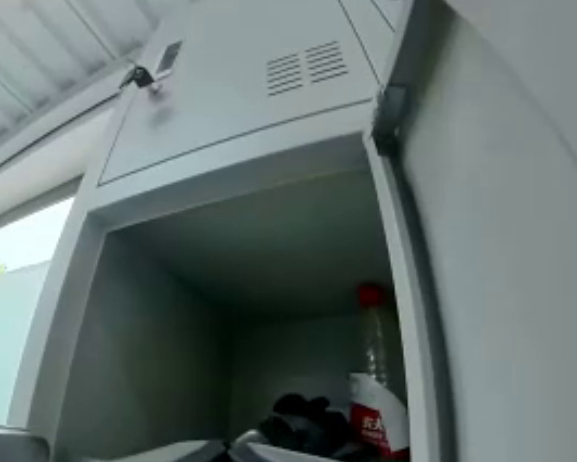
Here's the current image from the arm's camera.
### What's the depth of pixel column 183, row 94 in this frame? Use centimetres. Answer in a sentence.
Seen from the camera, pixel column 183, row 94 lies at a depth of 32.2 centimetres.

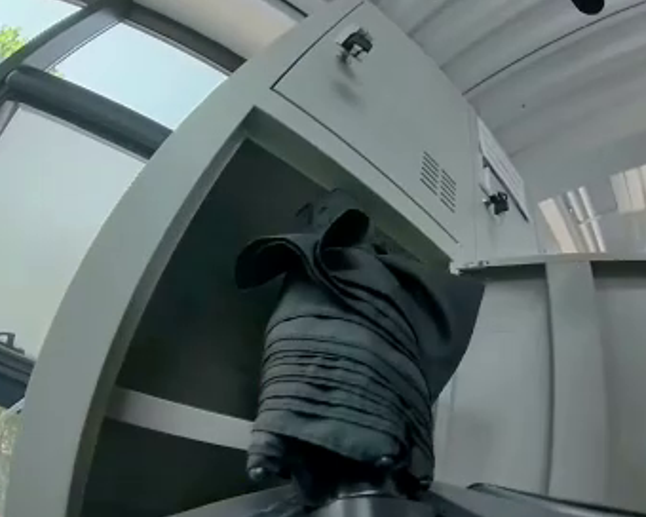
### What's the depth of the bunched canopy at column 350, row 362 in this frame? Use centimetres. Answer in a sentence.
Seen from the camera, the bunched canopy at column 350, row 362 lies at a depth of 8.8 centimetres.

